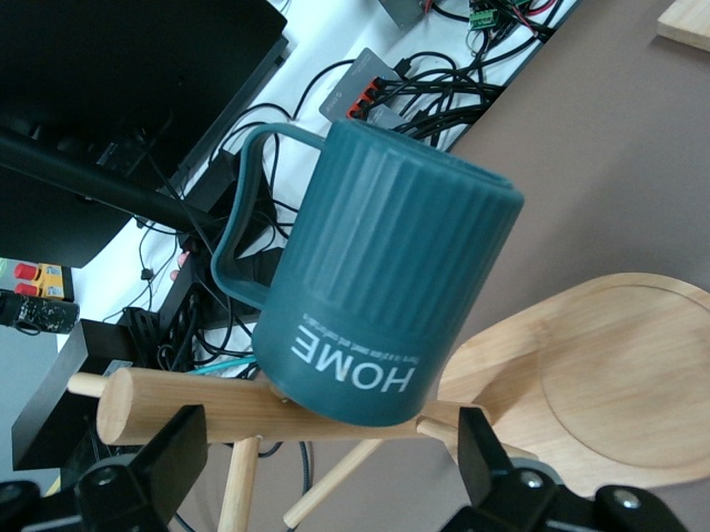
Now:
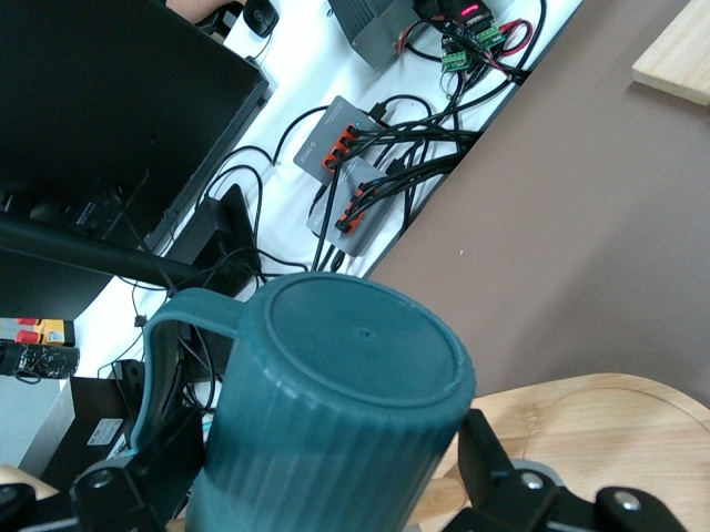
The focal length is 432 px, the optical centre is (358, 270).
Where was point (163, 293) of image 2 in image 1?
[174, 243]
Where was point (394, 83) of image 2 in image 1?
[418, 41]
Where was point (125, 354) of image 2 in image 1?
[132, 304]
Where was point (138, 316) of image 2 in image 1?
[144, 269]
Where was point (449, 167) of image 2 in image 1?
[473, 118]
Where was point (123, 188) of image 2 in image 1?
[147, 130]
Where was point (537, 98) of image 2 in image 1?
[562, 52]
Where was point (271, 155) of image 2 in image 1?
[290, 111]
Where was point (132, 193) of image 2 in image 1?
[155, 135]
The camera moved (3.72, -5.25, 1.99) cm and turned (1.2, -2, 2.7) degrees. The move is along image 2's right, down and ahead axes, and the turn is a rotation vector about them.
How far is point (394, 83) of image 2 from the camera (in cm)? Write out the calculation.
Same point in image 1: (418, 41)
Lens distortion: small
With the camera's turn undone = (418, 41) rotated by (-1.2, 2, -2.7) degrees = (422, 48)
Shift in y = 48 − 83 = -35 px
Pixels from centre = 48 − 270 = -222 px
Depth = (focal length × move down − pixels from centre × move ahead) / shift = (432 × (-5.25) − (-222) × 1.99) / (-35) = (-2268 − (-441.78)) / (-35) = -1826.22 / (-35) = 52.2 cm
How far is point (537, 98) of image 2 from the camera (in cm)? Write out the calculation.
Same point in image 1: (562, 52)
Lens distortion: small
With the camera's turn undone = (562, 52) rotated by (-1.2, 2, -2.7) degrees = (568, 50)
Shift in y = 50 − 98 = -48 px
Pixels from centre = 50 − 270 = -220 px
Depth = (focal length × move down − pixels from centre × move ahead) / shift = (432 × (-5.25) − (-220) × 1.99) / (-48) = (-2268 − (-437.8)) / (-48) = -1830.2 / (-48) = 38.1 cm
